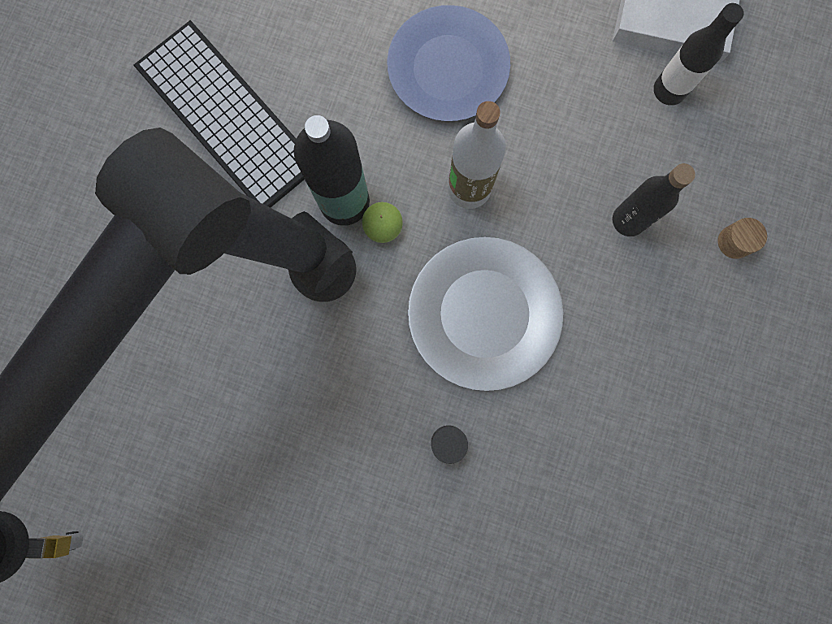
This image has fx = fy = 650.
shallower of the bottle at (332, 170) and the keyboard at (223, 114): the bottle
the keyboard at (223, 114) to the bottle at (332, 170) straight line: 37 cm
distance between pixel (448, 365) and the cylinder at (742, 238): 53 cm
